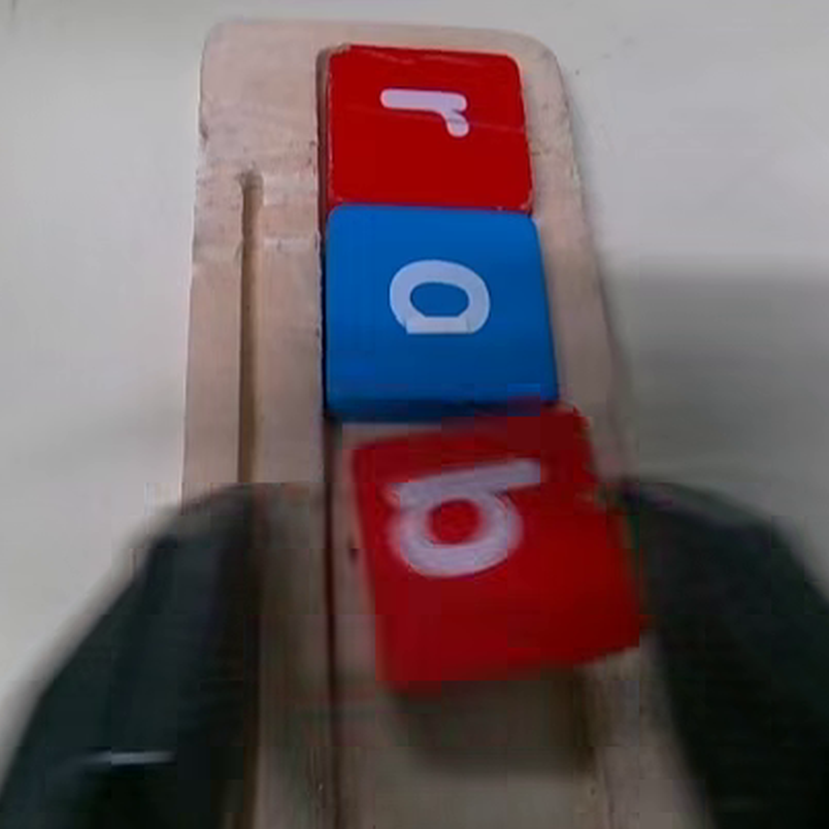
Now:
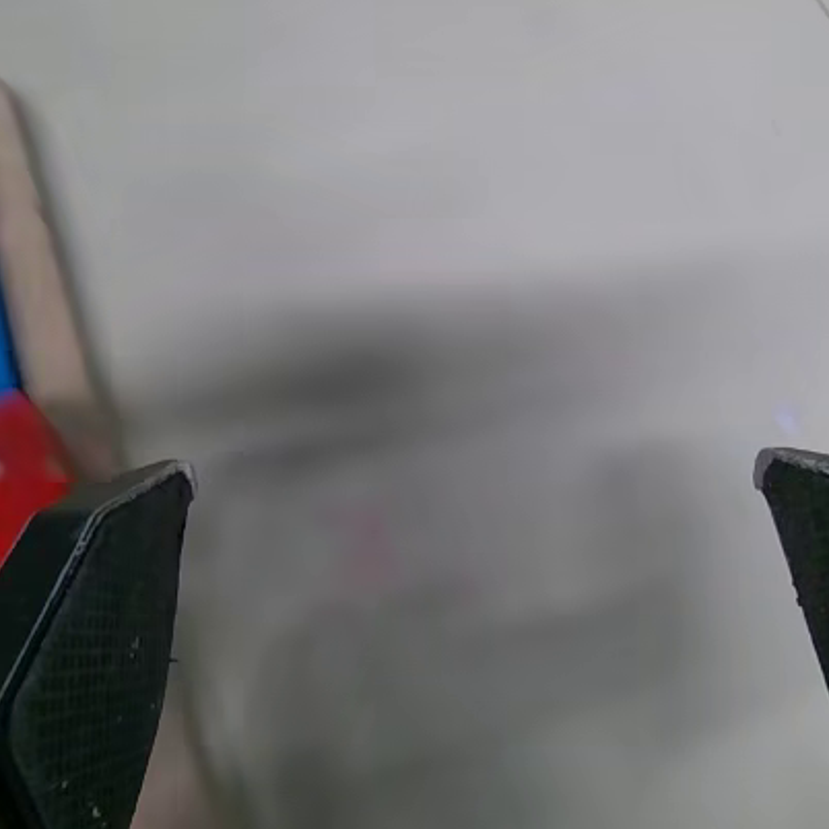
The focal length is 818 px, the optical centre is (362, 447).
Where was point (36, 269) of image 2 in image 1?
[577, 265]
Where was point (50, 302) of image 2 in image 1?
[586, 301]
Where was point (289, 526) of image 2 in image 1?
hidden
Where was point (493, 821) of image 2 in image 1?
out of view
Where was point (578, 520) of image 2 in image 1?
out of view
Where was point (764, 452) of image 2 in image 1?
out of view
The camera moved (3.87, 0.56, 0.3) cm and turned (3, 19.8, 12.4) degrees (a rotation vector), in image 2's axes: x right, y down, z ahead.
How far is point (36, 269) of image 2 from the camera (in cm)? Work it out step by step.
In image 1: (577, 265)
Lens distortion: small
Corrected for the turn = (577, 265) rotated by (-3, -19.8, -12.4) degrees = (253, 303)
Disparity in x = 253 - 36 = 217 px
Pixels from centre = 253 - 362 = -109 px
Depth = (focal length × move right - pixels from centre × move ahead) / disparity = (818 × 3.87 - (-109) × 0.3) / 217 = (3165.66 - (-32.7)) / 217 = 3198.36 / 217 = 14.7 cm
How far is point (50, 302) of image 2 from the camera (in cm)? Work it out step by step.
In image 1: (586, 301)
Lens distortion: small
Corrected for the turn = (586, 301) rotated by (-3, -19.8, -12.4) degrees = (269, 335)
Disparity in x = 269 - 50 = 219 px
Pixels from centre = 269 - 362 = -93 px
Depth = (focal length × move right - pixels from centre × move ahead) / disparity = (818 × 3.87 - (-93) × 0.3) / 219 = (3165.66 - (-27.9)) / 219 = 3193.56 / 219 = 14.6 cm
